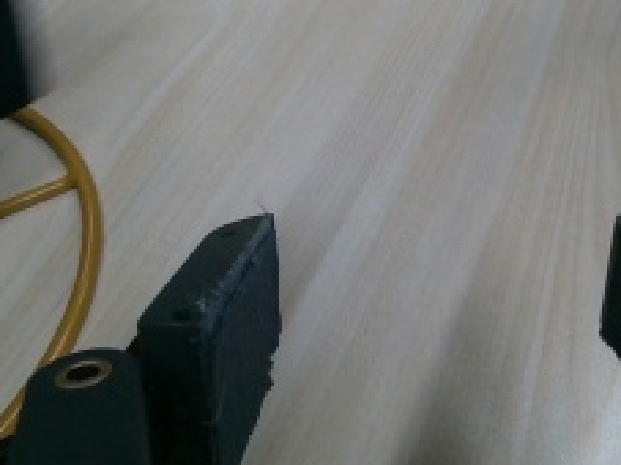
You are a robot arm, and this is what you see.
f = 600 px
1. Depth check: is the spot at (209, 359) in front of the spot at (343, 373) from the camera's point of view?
yep
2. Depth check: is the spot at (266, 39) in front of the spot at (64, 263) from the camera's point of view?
nope
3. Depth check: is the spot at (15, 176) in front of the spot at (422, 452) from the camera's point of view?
nope
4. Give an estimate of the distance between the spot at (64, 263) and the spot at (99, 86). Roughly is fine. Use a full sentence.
Measured point to point, the spot at (64, 263) and the spot at (99, 86) are 3 inches apart.
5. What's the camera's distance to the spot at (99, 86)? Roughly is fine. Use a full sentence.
From where the picture was taken, the spot at (99, 86) is about 9 inches away.
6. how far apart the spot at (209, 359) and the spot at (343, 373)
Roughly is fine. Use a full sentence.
As the crow flies, the spot at (209, 359) to the spot at (343, 373) is 3 inches.
